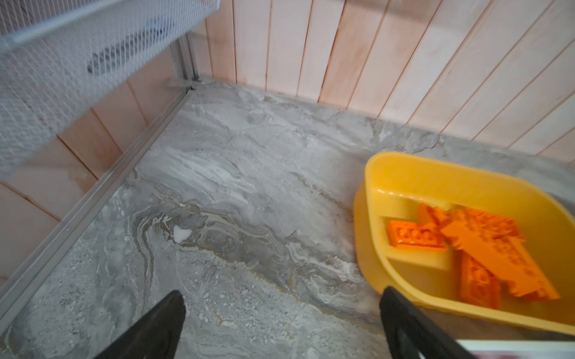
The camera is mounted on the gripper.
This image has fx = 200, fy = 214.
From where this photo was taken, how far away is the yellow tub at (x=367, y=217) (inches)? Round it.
8 in
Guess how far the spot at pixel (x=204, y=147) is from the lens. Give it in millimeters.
313 mm
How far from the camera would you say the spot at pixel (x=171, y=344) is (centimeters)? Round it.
8 cm
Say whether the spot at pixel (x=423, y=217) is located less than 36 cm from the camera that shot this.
yep
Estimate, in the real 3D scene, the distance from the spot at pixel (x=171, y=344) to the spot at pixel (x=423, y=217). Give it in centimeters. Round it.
28 cm
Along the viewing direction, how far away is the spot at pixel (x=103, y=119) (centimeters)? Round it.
29 cm
